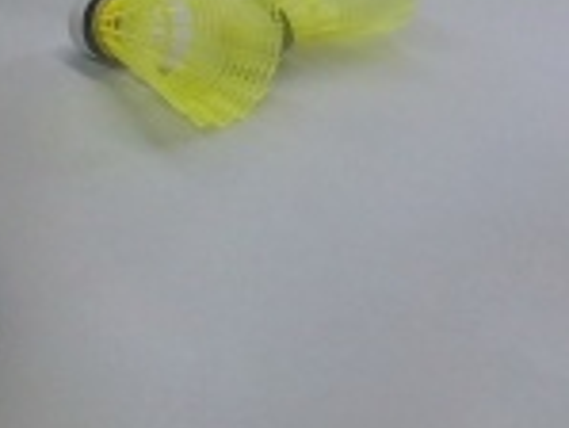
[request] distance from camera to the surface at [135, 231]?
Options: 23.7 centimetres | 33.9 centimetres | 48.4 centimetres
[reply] 23.7 centimetres
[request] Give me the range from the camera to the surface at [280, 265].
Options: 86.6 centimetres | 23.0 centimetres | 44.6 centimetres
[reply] 23.0 centimetres
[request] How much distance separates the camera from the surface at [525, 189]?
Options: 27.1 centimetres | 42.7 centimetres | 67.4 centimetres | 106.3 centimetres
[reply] 27.1 centimetres
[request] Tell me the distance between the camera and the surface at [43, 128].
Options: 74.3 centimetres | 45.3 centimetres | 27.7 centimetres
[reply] 27.7 centimetres
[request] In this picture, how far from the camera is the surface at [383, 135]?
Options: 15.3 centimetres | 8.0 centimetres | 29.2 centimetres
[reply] 29.2 centimetres
